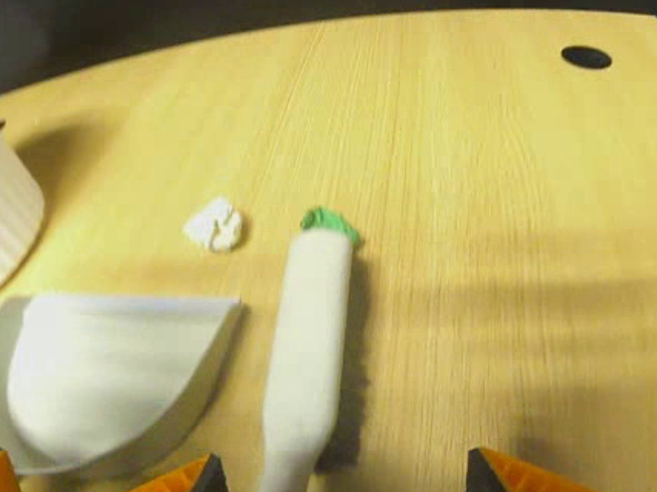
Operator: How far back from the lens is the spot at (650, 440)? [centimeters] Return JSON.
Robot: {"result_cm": 20.5}
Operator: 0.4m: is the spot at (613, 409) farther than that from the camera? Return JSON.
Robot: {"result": false}
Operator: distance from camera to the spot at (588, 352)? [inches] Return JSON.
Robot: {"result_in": 9.8}
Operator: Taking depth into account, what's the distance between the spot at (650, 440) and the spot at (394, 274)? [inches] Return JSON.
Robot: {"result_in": 7.7}
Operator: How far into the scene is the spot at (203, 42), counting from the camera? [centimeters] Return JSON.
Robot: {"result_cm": 61.7}
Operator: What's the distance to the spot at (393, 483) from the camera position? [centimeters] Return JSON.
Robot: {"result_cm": 22.3}
